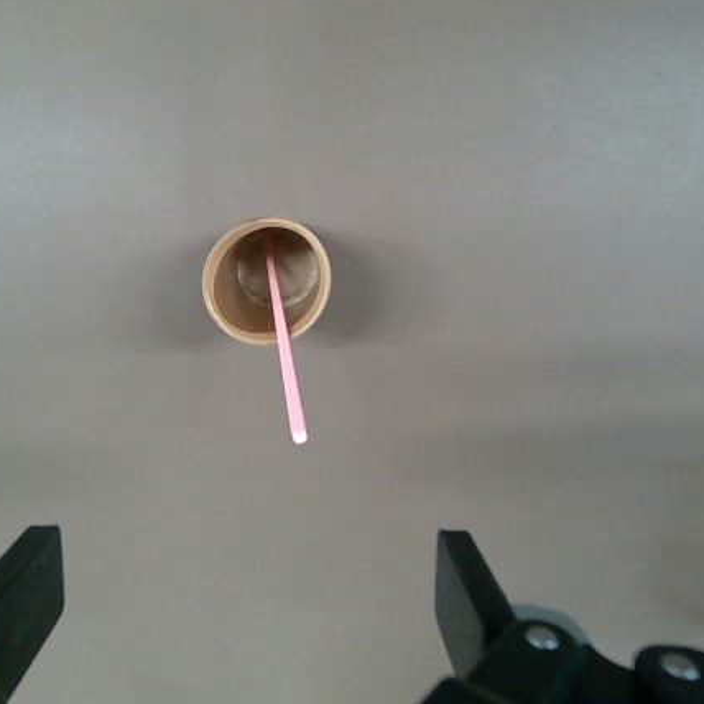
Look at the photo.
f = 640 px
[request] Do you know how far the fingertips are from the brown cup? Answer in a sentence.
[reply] The gap between the jaw tips and the brown cup is about 28.0 centimeters.
